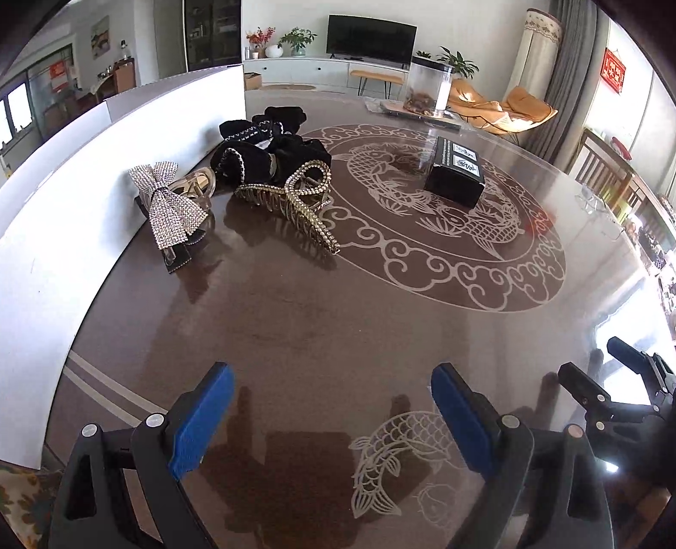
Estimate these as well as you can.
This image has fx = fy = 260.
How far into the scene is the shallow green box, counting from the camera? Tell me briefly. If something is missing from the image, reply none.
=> none
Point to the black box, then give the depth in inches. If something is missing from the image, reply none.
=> (455, 173), 9.0 inches
